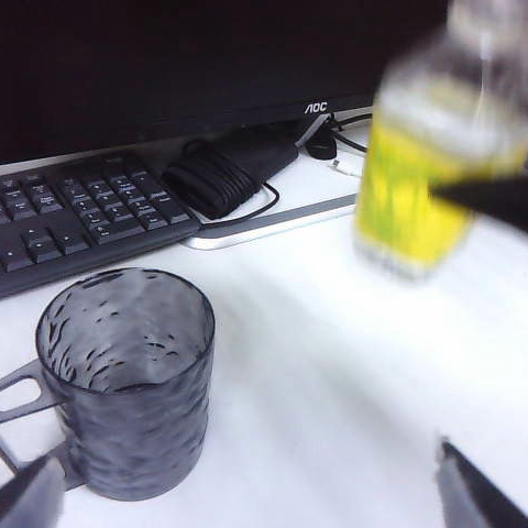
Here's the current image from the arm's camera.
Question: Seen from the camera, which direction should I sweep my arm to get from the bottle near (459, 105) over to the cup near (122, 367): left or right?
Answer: left

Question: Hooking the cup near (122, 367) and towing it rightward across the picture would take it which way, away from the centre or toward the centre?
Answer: toward the centre

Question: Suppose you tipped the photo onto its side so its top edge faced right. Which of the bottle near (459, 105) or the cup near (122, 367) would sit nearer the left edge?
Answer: the cup

